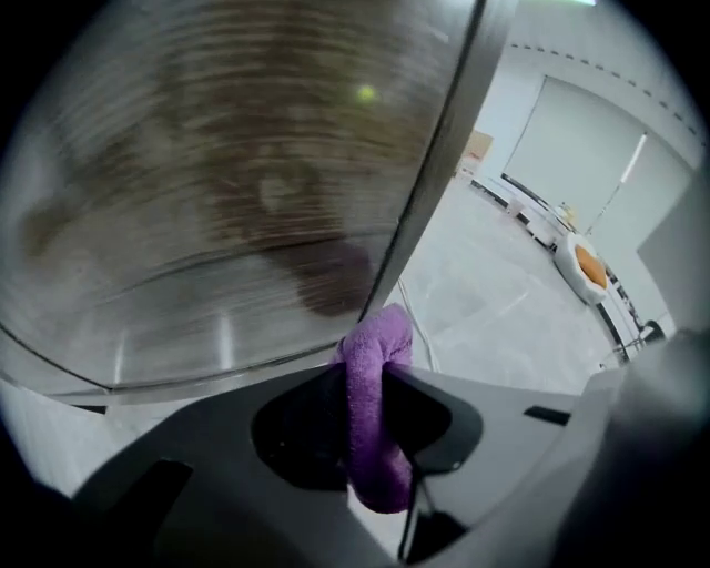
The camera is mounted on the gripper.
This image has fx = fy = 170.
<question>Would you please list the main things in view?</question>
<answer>Gripper, purple fabric-like item, metallic panel, pale floor, white wall, white-and-orange cushion-like object</answer>
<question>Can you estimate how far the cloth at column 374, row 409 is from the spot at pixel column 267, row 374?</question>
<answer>About 6.0 inches.</answer>
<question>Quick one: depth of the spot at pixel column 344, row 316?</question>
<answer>About 5.6 inches.</answer>
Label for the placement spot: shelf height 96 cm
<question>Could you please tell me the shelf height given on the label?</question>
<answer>The label gives a shelf height of 96 cm.</answer>
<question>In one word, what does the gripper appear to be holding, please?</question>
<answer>Cloth</answer>
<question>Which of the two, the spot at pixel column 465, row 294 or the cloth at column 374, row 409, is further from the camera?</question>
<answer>The spot at pixel column 465, row 294.</answer>
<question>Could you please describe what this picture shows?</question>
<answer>A wide-angle view shows a gripper with a soft purple item in front of a large, shiny metallic surface, with a bright room and pale floor to the right.</answer>
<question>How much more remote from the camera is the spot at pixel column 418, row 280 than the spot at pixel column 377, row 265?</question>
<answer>About 19.1 inches.</answer>
